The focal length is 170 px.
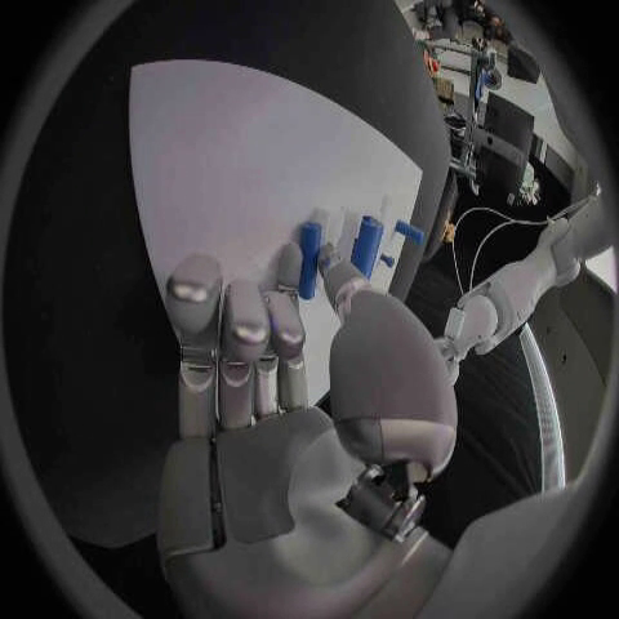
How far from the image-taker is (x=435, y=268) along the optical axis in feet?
7.13

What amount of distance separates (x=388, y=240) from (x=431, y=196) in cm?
29.2

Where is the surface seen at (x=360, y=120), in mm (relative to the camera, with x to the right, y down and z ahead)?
(48, -129, 111)

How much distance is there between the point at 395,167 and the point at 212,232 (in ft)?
0.72

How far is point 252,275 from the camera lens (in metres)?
0.12

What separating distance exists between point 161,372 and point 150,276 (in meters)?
0.06

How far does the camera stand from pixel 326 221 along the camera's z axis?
0.14m

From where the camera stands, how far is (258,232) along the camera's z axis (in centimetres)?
10.4

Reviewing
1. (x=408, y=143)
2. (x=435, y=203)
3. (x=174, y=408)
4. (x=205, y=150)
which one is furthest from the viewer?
(x=435, y=203)

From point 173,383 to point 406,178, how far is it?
0.34 metres

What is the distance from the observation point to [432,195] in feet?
1.21

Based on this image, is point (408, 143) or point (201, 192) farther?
point (408, 143)

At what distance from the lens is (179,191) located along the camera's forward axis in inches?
2.49

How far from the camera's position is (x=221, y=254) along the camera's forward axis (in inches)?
3.68

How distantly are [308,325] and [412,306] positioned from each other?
63.02 inches

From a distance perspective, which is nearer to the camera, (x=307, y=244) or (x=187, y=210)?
(x=187, y=210)

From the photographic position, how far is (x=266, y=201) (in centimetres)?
9.8

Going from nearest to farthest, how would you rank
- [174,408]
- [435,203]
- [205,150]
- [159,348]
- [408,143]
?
[205,150]
[159,348]
[174,408]
[408,143]
[435,203]

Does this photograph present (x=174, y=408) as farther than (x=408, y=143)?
No

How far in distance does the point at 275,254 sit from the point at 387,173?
0.530 ft

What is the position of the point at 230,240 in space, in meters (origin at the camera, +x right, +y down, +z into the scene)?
(-0.044, -0.032, 0.094)

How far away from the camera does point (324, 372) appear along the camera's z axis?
29.8cm

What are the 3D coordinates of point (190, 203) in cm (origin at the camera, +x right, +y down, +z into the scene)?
(-5.7, -4.2, 6.9)
